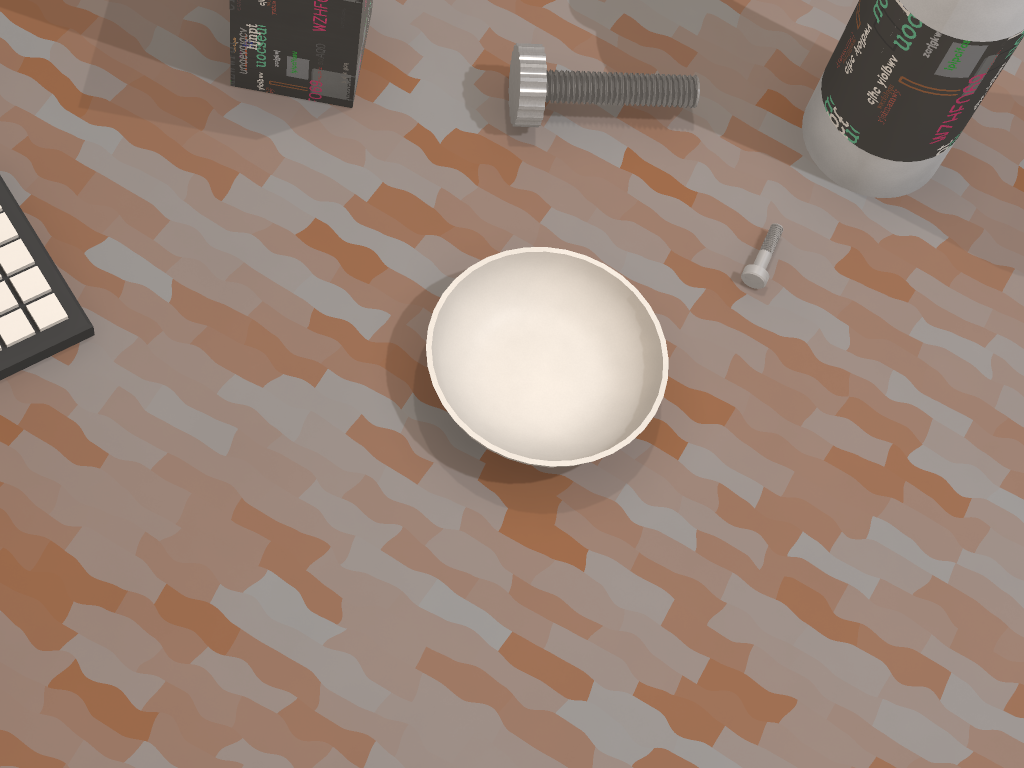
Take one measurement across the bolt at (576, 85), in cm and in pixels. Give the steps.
Actual size: about 11.2 cm
Edge pixels: (509, 85), (699, 85)
Size in pixels = 699 - 509 = 190 px
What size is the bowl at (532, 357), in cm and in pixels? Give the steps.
Actual size: about 13.0 cm
Edge pixels: (427, 357), (667, 357)
Size in pixels = 667 - 427 = 240 px
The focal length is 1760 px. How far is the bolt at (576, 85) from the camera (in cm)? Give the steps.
Depth = focal length * actual size / size in pixels = 1760 * 11.2 / 190 = 103.7 cm
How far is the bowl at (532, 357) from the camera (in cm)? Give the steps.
Depth = focal length * actual size / size in pixels = 1760 * 13.0 / 240 = 95.3 cm
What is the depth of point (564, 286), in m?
0.984
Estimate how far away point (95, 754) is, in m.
0.851
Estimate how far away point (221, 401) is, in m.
0.941
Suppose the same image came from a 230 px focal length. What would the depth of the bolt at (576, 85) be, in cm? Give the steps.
Depth = focal length * actual size / size in pixels = 230 * 11.2 / 190 = 13.6 cm
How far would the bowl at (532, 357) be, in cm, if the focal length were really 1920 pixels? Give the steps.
Depth = focal length * actual size / size in pixels = 1920 * 13.0 / 240 = 104.0 cm
